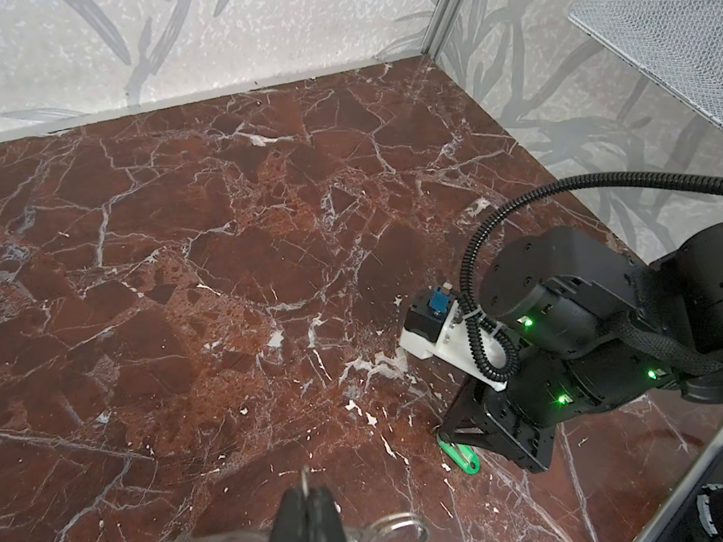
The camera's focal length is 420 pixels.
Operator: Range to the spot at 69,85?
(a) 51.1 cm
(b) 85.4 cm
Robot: a
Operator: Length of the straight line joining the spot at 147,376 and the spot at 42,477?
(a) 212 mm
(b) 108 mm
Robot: b
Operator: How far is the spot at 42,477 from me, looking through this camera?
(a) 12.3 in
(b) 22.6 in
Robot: a
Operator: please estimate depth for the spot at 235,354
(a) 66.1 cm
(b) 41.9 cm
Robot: b
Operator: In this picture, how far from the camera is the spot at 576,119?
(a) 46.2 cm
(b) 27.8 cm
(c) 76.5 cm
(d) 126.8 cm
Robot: c
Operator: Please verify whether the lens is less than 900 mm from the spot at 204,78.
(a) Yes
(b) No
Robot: a
